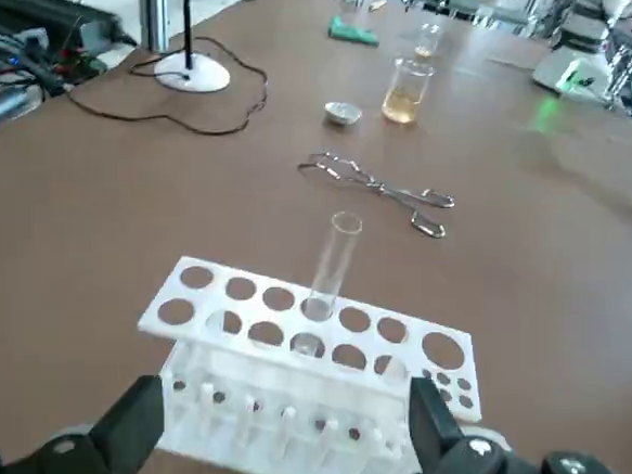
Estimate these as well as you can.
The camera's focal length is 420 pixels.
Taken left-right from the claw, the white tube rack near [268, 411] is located 2.6 cm left.
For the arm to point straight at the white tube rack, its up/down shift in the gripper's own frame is 8.7 cm down.
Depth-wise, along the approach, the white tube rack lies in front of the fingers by 13.8 cm.
